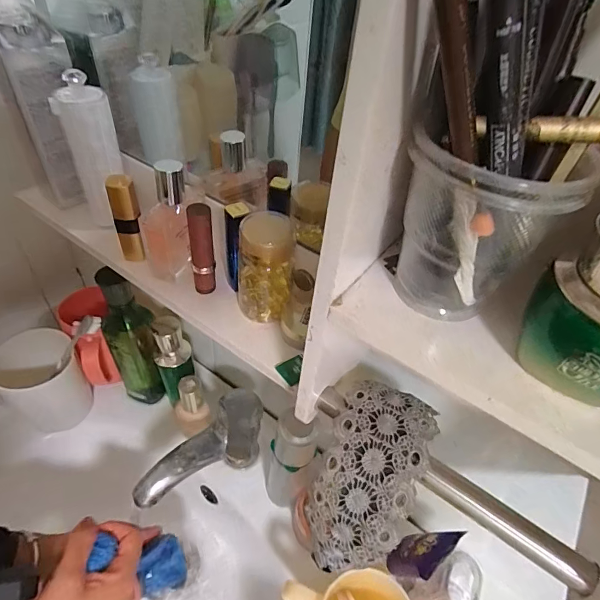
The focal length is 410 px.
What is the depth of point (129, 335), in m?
0.482
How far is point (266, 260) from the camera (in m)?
0.311
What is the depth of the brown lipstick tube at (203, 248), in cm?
34.4
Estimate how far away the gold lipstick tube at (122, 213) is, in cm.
36.2
